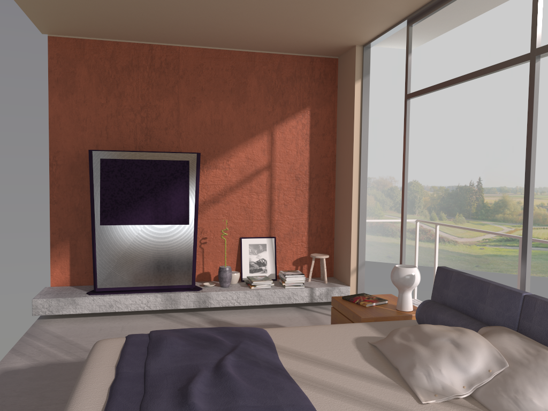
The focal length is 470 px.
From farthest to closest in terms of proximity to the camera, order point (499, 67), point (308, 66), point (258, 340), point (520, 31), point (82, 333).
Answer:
point (520, 31), point (308, 66), point (82, 333), point (499, 67), point (258, 340)

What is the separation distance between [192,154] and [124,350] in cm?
310

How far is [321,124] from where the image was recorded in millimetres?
6174

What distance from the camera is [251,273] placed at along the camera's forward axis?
5.97m

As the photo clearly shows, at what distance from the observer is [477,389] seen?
217 cm

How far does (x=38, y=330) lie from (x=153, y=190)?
184cm

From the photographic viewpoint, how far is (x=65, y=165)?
5489mm

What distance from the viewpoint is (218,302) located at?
5.41 meters

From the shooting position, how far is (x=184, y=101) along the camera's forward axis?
227 inches

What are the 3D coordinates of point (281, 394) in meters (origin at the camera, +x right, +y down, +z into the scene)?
(0.04, 0.85, 2.14)

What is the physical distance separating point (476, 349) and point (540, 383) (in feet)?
1.03

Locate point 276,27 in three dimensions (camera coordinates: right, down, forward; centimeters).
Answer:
(3, -188, 499)

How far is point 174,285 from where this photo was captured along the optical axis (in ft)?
17.7

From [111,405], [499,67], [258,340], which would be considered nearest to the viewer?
[111,405]

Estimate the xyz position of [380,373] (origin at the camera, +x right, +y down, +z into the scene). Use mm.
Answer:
(551, 867, 2451)

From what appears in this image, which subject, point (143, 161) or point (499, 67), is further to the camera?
point (143, 161)

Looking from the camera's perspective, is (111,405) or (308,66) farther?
(308,66)

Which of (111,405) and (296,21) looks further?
(296,21)

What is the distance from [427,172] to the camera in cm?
2156

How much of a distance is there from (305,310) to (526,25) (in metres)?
19.2

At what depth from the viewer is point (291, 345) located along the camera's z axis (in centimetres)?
283

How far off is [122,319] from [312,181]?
2.85 metres

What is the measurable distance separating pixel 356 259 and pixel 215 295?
5.72 ft
